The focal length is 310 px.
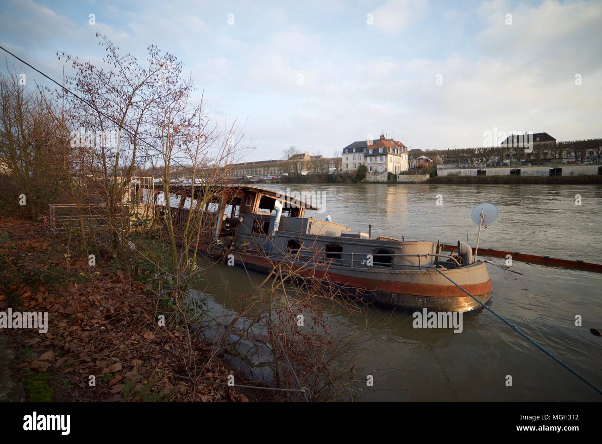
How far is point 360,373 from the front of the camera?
21.8 ft

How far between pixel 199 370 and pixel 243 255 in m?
9.41

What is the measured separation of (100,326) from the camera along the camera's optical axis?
5.38m

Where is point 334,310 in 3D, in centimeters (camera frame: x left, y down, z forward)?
(-109, 288, 992)

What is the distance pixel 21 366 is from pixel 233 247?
1084 centimetres

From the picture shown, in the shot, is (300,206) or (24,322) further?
(300,206)

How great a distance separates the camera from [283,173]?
75875mm

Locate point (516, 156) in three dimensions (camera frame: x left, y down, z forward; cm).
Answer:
(-4081, -1243, 5788)

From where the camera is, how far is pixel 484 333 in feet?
29.2

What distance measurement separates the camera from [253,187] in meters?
13.2

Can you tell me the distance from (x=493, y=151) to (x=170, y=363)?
68593mm

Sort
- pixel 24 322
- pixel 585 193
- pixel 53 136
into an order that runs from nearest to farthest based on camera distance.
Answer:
pixel 24 322 < pixel 53 136 < pixel 585 193

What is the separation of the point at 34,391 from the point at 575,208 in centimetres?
3593

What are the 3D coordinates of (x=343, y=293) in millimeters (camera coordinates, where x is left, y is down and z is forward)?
(-1511, 2507, 10758)

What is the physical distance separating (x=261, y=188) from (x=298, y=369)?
9.32 metres

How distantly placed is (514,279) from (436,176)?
160ft

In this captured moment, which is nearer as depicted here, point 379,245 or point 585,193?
point 379,245

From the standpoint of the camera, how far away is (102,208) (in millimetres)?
7992

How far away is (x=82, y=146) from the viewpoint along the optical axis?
23.6 ft

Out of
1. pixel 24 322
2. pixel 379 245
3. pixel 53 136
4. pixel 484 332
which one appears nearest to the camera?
pixel 24 322

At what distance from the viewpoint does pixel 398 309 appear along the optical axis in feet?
32.6

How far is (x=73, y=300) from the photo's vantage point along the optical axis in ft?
18.8

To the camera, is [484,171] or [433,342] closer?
[433,342]
